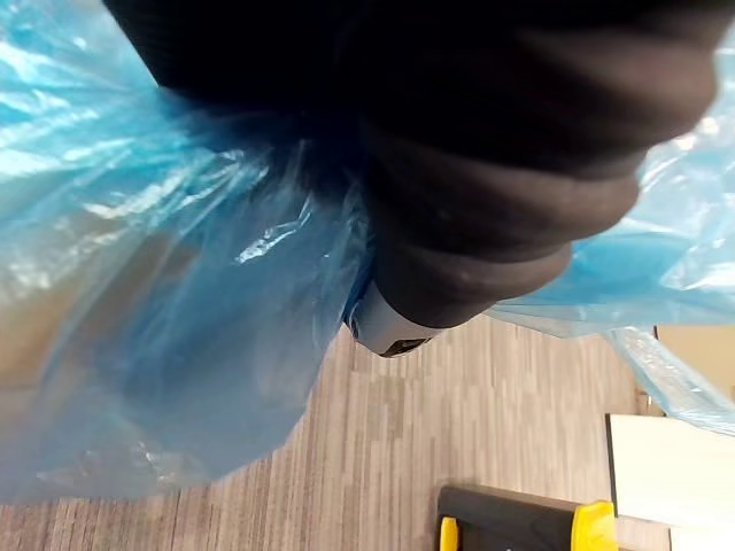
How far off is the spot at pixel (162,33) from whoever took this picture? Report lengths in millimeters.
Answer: 72 millimeters
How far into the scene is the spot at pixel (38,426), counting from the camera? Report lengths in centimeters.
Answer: 8.6 centimeters
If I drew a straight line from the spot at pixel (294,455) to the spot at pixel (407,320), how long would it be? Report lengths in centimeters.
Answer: 78.4 centimeters
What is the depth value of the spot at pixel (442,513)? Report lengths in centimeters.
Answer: 114.9 centimeters
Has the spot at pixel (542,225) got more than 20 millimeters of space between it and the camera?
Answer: yes
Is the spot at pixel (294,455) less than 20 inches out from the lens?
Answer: no
